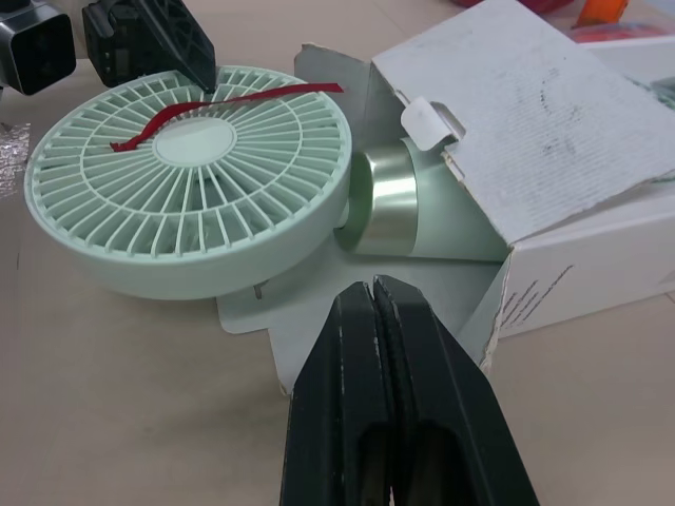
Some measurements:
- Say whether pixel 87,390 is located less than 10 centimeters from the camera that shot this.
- No
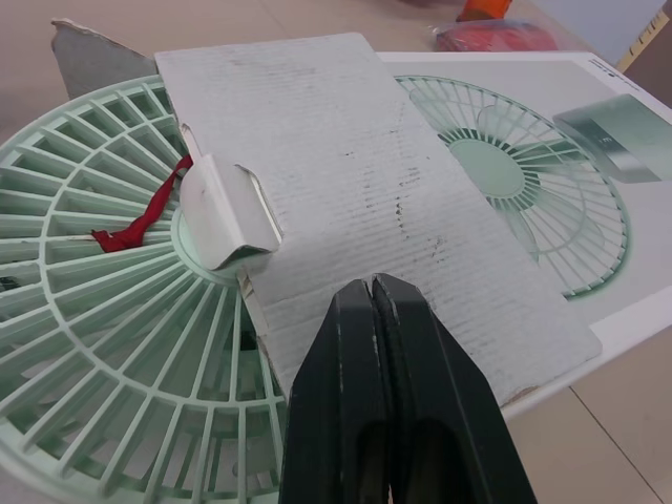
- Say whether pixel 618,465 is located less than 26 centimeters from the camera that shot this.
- Yes
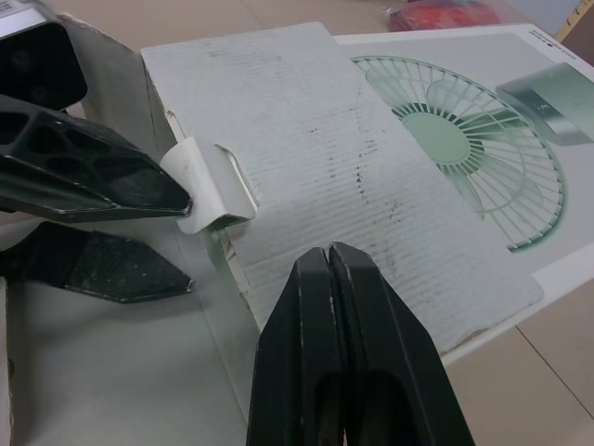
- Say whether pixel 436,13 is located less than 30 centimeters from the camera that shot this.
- No
